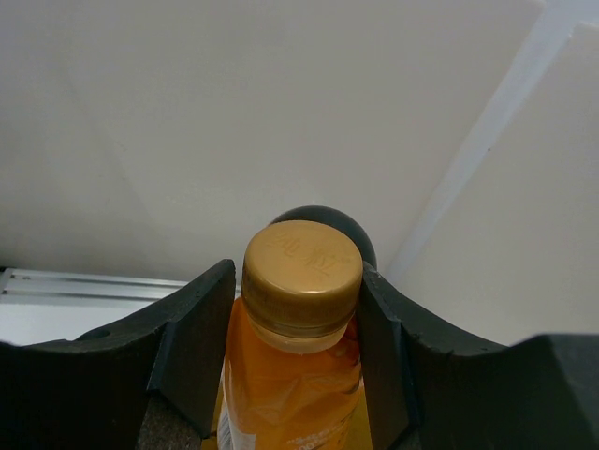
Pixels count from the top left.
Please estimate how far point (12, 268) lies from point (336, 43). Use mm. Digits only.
570
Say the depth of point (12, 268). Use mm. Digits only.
547
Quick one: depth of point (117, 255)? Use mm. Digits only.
589
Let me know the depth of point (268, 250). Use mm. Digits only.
118
